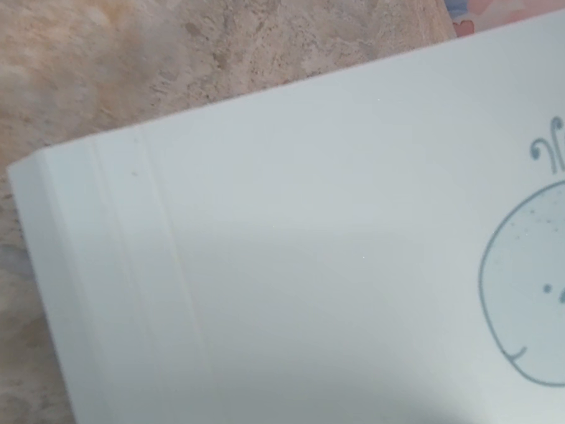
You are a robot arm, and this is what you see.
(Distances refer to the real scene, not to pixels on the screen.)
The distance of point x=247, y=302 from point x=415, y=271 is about 4.0 centimeters.
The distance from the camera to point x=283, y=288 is 9.1 centimeters.
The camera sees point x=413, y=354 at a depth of 9.2 centimeters.
